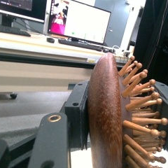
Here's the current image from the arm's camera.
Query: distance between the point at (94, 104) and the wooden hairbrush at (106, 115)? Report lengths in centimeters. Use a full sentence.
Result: A straight line from the point at (94, 104) to the wooden hairbrush at (106, 115) would be 1.0 centimeters long.
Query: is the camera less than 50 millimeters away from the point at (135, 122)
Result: no
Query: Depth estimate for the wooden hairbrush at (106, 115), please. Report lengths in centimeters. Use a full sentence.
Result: In camera coordinates, the wooden hairbrush at (106, 115) has a depth of 7.4 centimeters.
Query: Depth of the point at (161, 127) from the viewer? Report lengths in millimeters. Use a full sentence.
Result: From the viewpoint of this photo, the point at (161, 127) is 83 millimeters away.
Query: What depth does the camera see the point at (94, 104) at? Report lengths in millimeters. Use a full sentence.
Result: The point at (94, 104) appears at a camera distance of 81 millimeters.
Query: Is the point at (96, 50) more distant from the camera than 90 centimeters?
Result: yes
